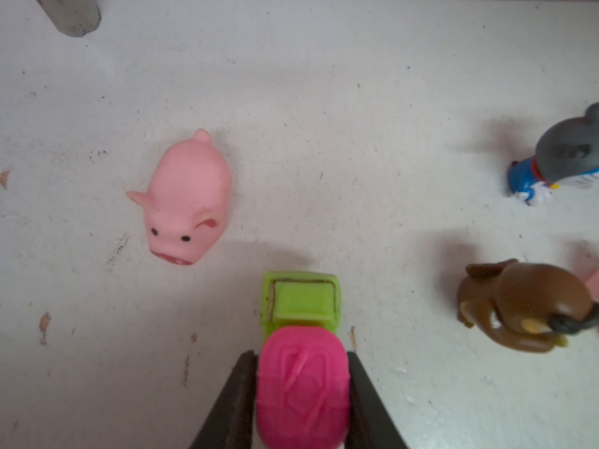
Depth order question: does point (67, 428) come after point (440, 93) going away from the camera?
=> no
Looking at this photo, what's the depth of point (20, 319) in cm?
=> That's 10.6 cm.
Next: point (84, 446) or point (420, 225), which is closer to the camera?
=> Point (84, 446) is nearer the lens.
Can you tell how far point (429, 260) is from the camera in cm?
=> Looks like 13.6 cm.
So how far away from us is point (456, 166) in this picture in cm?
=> That's 15.1 cm.
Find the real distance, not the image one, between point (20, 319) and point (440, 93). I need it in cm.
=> Just about 22.5 cm.
